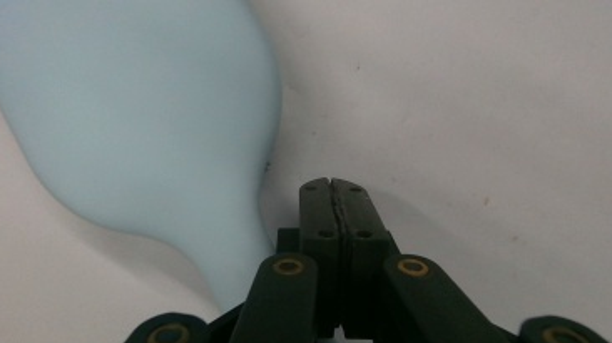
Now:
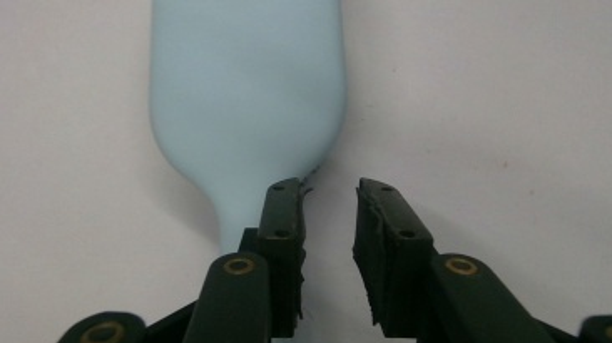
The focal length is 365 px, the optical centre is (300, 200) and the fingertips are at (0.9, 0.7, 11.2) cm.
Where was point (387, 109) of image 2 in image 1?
[345, 119]
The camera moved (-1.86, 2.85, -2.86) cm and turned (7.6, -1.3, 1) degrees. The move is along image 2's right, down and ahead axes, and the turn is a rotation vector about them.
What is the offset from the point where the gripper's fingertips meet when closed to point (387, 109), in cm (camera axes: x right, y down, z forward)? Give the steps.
Same point in image 1: (345, 119)
Lens distortion: small
Corrected for the turn = (345, 119) rotated by (-7.6, 1.3, -1) degrees = (351, 168)
Shift in y = 168 − 109 = 59 px
Pixels from centre = 168 − 200 = -32 px
Depth = (focal length × move down − pixels from centre × move ahead) / shift = (365 × 2.85 − (-32) × (-2.86)) / 59 = (1040.25 − 91.52) / 59 = 948.73 / 59 = 16.1 cm
Right of the camera = (x − centre x) × depth / focal length = (387 − 300) × 16.1 / 365 = 3.8 cm
Down from the camera = (y − centre y) × depth / focal length = (109 − 200) × 16.1 / 365 = -4.0 cm
From the fingertips = (right, down, depth) − fingertips = (3.8, -4.0, 16.1) − (0.9, 0.7, 11.2) = (2.9, -4.7, 4.9) cm
Between the fingers? no
